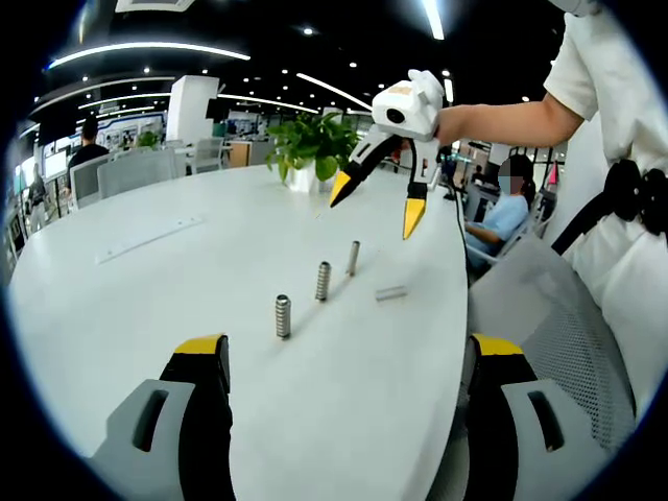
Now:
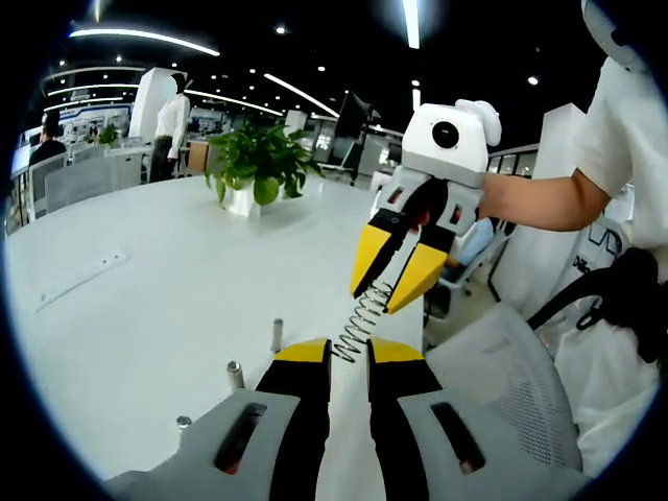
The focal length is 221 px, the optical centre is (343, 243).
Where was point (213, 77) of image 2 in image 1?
[245, 80]
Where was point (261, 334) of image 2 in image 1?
[337, 264]
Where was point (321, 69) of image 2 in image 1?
[353, 65]
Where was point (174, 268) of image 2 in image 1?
[252, 224]
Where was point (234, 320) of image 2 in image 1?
[313, 255]
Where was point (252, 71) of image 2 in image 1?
[284, 72]
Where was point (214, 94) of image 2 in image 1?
[248, 96]
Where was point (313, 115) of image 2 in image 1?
[349, 110]
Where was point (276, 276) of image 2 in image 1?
[342, 230]
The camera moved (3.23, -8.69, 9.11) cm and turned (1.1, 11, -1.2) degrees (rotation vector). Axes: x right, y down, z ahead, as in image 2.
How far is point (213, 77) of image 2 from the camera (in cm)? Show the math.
Same point in image 1: (245, 80)
Lens distortion: too large to triangulate
Estimated depth ≈ 379.9 cm
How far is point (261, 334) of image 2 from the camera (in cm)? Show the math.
Same point in image 1: (337, 264)
Lens distortion: too large to triangulate
Estimated depth ≈ 27.9 cm
